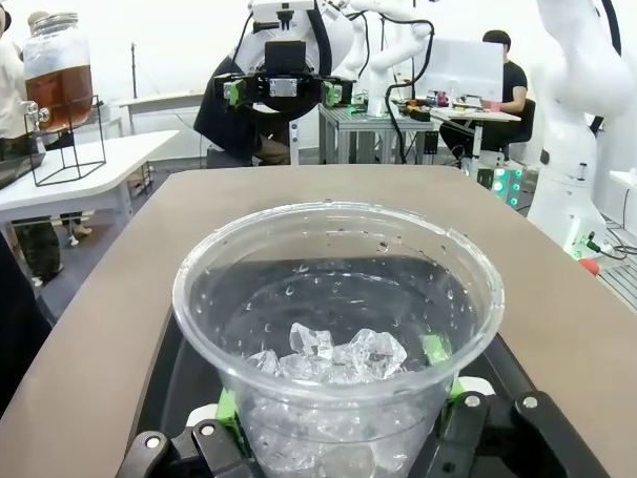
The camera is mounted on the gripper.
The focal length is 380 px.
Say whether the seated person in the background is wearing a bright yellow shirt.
No
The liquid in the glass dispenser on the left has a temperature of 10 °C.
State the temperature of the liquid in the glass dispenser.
10 °C
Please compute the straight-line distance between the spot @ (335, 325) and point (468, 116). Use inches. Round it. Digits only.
95
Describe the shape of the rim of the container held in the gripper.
Round
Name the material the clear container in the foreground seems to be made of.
Clear plastic
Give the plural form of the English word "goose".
Geese
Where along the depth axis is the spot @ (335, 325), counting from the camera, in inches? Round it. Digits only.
6
